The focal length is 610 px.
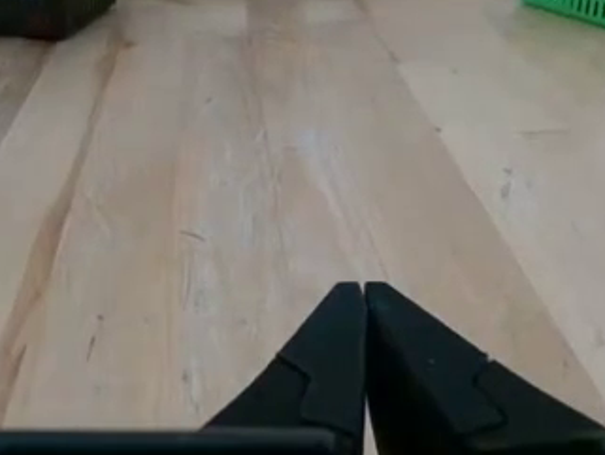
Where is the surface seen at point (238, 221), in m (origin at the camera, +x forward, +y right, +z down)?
(0.271, -0.028, -0.003)

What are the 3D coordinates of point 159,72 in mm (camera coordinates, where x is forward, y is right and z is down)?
(400, -94, -101)

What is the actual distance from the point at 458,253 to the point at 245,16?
12.61 inches

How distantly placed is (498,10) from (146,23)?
29.1 centimetres

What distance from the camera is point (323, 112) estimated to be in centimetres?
35.6

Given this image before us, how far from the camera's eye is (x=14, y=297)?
0.763 feet

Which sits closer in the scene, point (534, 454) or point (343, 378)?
point (534, 454)

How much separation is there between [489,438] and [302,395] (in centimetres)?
1.9

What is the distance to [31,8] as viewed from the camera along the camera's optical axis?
1.387 feet

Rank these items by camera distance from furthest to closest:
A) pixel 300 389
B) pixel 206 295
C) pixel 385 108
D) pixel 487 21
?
pixel 487 21 > pixel 385 108 > pixel 206 295 > pixel 300 389

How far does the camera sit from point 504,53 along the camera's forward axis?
1.421 feet

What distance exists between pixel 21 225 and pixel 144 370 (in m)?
0.105

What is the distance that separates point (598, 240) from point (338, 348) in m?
0.221

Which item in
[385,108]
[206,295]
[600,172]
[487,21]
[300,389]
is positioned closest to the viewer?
[300,389]

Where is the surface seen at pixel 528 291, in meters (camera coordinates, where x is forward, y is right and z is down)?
(0.237, 0.087, 0.024)

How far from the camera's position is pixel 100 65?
0.411 meters

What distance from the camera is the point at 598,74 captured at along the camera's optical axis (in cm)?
40.3

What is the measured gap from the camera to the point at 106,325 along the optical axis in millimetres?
221

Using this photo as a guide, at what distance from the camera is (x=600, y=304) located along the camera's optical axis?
0.232 metres

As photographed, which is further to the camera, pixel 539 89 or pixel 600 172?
pixel 539 89

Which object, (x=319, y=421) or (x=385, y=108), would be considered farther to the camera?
(x=385, y=108)

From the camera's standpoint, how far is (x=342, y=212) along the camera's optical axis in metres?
0.277

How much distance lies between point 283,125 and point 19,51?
21.8 cm
